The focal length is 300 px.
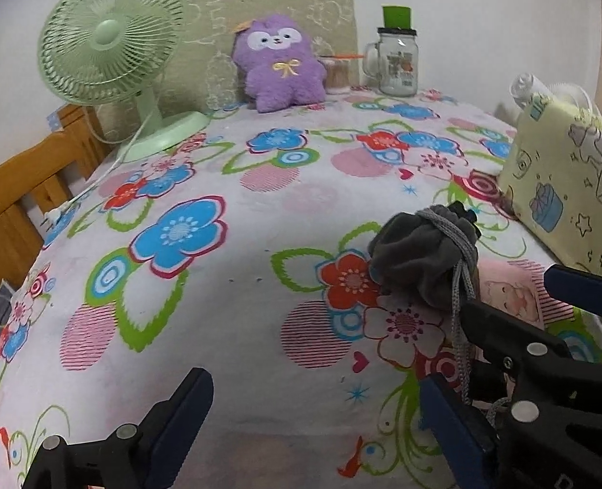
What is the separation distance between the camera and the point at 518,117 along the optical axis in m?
0.697

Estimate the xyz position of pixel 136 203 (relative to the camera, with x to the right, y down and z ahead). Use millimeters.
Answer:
(-174, -50, 278)

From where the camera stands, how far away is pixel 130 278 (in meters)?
0.188

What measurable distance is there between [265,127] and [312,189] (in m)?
0.203

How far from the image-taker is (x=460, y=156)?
0.890ft

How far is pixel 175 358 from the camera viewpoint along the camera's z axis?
135 millimetres

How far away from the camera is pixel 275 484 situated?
8.6 centimetres

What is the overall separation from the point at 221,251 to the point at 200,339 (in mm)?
68

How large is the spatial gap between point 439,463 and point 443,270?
85 millimetres

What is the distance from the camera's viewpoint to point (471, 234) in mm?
130

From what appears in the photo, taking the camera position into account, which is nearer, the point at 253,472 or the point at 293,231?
the point at 253,472

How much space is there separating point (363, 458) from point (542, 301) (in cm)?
13.7

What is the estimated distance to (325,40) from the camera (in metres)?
0.517

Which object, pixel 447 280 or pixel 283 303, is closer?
pixel 447 280

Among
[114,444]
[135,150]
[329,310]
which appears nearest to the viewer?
[114,444]

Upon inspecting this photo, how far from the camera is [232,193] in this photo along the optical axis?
0.252 m

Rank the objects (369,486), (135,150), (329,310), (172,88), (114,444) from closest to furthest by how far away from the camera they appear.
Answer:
1. (114,444)
2. (369,486)
3. (329,310)
4. (135,150)
5. (172,88)

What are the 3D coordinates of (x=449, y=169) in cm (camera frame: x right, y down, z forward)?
(13.9, -7.6, 24.9)

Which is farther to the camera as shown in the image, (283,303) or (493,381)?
(283,303)

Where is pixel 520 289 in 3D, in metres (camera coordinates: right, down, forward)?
(0.121, 0.020, 0.129)

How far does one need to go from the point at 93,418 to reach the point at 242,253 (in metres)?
0.139

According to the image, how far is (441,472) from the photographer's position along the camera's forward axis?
0.258ft

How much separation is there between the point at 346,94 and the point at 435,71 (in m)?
0.294
